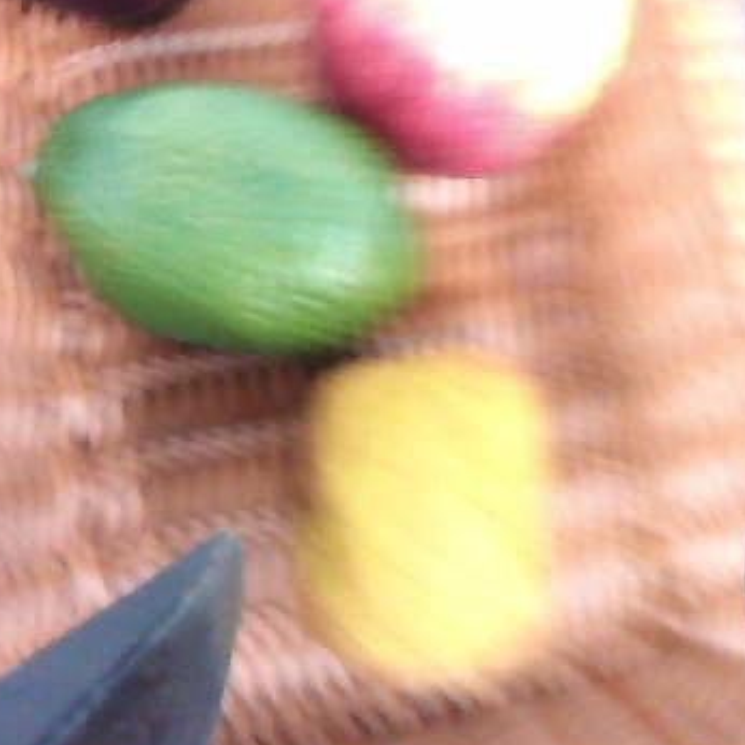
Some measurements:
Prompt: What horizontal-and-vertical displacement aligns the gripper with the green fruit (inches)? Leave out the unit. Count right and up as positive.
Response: [-2.3, 0.8]

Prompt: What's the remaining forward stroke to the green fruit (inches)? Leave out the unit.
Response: 3.8

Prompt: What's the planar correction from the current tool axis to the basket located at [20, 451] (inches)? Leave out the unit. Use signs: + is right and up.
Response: [-4.2, -1.2]

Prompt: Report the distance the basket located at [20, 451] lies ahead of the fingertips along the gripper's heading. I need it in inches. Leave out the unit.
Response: 3.5

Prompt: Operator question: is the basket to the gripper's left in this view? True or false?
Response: True.

